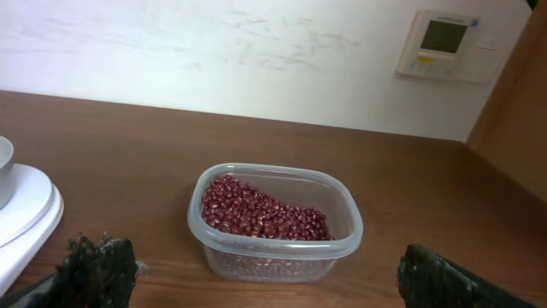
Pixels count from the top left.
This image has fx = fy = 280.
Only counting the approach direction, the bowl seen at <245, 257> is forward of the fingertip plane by 11.2 centimetres.
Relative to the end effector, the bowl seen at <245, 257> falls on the left.
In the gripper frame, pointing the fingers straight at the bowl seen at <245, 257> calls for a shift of 2.3 centimetres left and 11.4 centimetres down.
